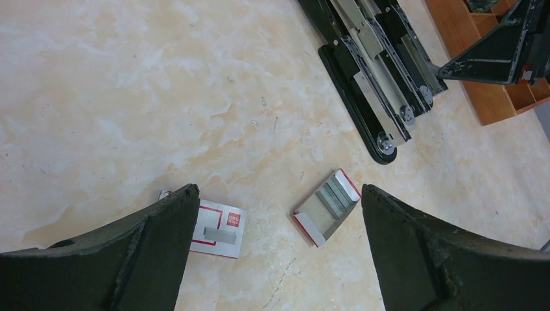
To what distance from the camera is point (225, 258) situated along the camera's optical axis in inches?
8.79

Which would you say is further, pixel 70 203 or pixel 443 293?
pixel 70 203

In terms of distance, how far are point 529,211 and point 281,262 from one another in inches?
18.05

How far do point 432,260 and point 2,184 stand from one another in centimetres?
23.8

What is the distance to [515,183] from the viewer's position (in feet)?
1.50

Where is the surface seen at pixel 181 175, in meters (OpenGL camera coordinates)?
(-0.078, -0.016, -0.224)

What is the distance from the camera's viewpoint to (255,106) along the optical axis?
272 mm

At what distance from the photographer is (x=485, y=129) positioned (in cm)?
46.0

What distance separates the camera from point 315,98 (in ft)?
1.01

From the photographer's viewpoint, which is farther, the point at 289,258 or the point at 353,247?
the point at 353,247

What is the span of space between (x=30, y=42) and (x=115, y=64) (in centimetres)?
5.4

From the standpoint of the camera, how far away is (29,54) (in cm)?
19.9

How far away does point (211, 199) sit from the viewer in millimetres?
230

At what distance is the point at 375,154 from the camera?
0.32 m

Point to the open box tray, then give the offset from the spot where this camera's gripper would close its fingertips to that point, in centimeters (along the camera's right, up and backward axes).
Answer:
[327, 207], offset (4.7, -3.2, -12.6)

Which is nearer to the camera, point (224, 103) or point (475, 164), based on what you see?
point (224, 103)

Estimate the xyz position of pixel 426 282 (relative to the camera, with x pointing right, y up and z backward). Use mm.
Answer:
(44, -38, -82)

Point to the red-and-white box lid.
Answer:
(217, 227)

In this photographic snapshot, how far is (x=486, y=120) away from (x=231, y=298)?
0.47 metres
